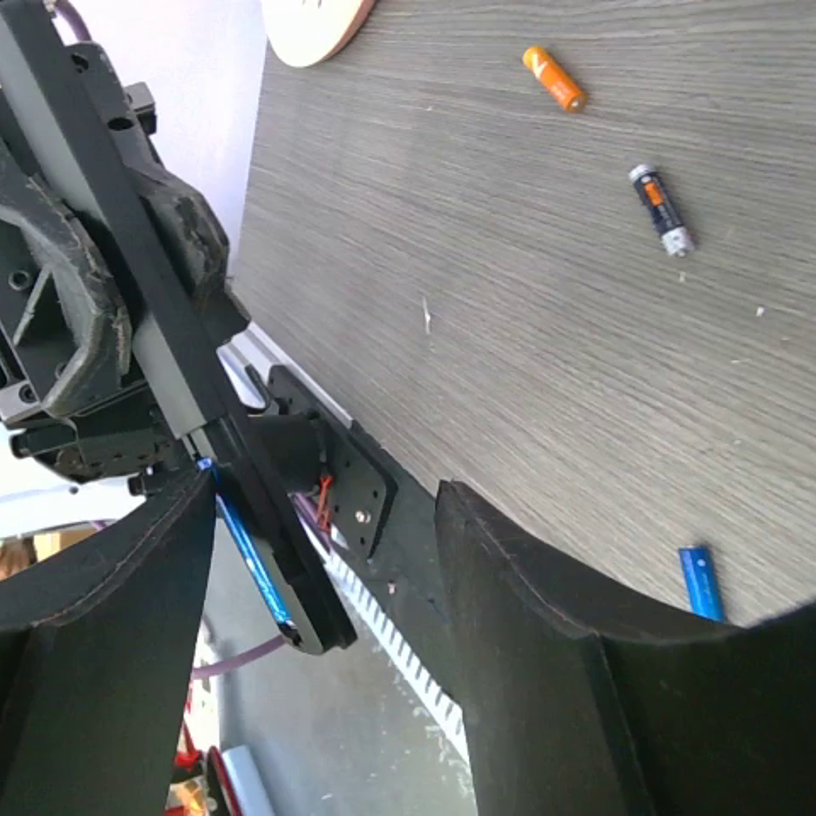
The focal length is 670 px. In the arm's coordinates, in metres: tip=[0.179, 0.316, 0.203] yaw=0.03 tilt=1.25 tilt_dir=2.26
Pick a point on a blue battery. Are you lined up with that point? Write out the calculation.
Blue battery: at (697, 565)
Spot straight below the gripper: (323, 487)
Offset right in the picture: about -0.026 m, after correcting for the viewing angle (in raw pixels, the point is right of the landing spot)
Offset up in the picture: about -0.047 m
Picture right, in the arm's axes = (cos(yaw), sin(yaw)) = (cos(0.03), sin(0.03)) = (1.000, 0.030)
Picture up, in the arm's axes = (-sin(yaw), cos(yaw)) = (-0.030, 1.000)
Move = offset right * picture right + offset up * picture up = -0.026 * (1.000, 0.030) + (-0.047) * (-0.030, 1.000) = (-0.025, -0.048) m
Goal = tip + move = (0.179, 0.316) + (-0.025, -0.048) = (0.154, 0.268) m
Length of the move = sqrt((-0.025)^2 + (-0.048)^2) = 0.054 m
Lined up (within 0.02 m)? 0.054 >= 0.02, so no
